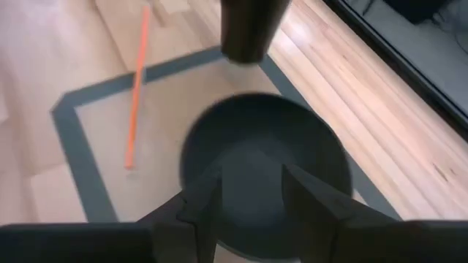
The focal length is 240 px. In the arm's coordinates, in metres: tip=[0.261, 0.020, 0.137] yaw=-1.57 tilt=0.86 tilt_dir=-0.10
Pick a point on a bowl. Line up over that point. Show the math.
Bowl: pixel (264, 139)
Where the gripper would land: (226, 217)
Gap right in the image ≈ 0.039 m
Gap up in the image ≈ 0.082 m
Image right, in the arm's axes = (cos(yaw), sin(yaw)) = (cos(-1.57), sin(-1.57)) = (0.001, -1.000)
Image up, in the arm's axes = (-sin(yaw), cos(yaw)) = (1.000, 0.001)
Move = gap right · image right + gap up · image up = 0.039 · (0.001, -1.000) + 0.082 · (1.000, 0.001) = (0.082, -0.039) m
Goal = tip + move = (0.261, 0.020) + (0.082, -0.039) = (0.343, -0.019) m
Distance to move = √(0.082² + (-0.039)²) = 0.091 m
Lined up before the move (within 0.02 m)? 0.091 ≥ 0.02, so no
